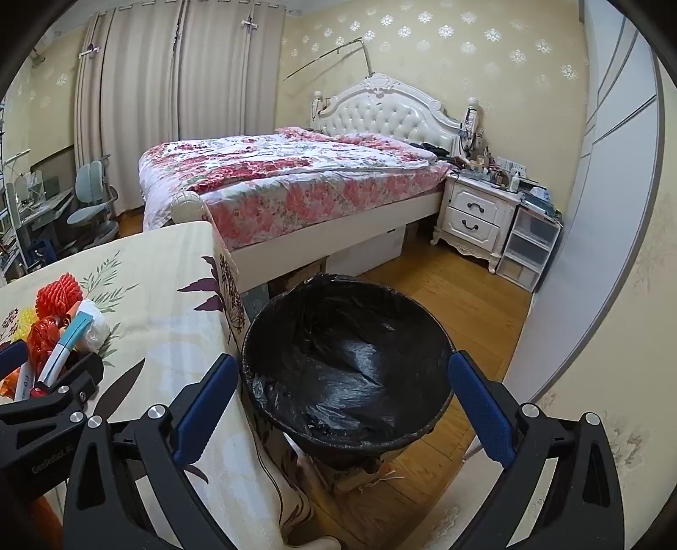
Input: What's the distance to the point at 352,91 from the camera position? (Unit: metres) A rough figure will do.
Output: 2.10 metres.
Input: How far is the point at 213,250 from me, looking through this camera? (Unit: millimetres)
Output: 348 millimetres.
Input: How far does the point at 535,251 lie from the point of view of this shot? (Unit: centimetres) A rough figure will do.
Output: 135 centimetres.
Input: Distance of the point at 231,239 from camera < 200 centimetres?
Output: Yes.
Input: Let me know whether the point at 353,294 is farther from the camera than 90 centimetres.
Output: No.
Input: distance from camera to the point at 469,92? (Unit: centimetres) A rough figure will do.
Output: 146 centimetres.
